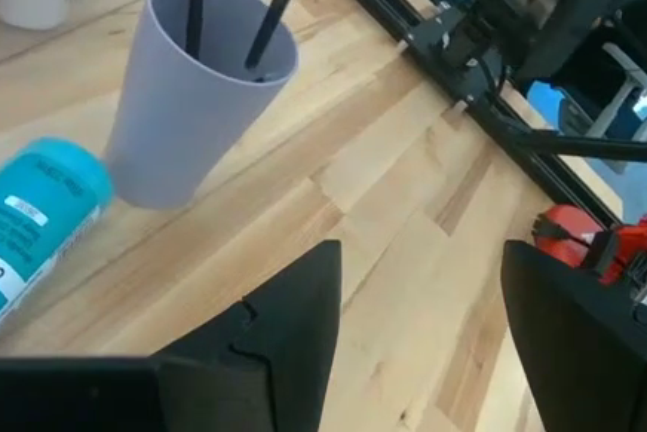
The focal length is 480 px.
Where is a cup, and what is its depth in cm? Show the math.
Location: (192, 92)
Opposite edges: (134, 45), (240, 135)
Apparent span = √((240 − 134)² + (135 − 45)²) = 139 px
Actual span ≈ 6.6 cm
Distance = focal length × actual span ÷ apparent span = 480 × 6.6 ÷ 139 = 22.8 cm
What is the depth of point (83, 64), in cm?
32.8
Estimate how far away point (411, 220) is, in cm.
44.2
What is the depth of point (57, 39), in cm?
32.7
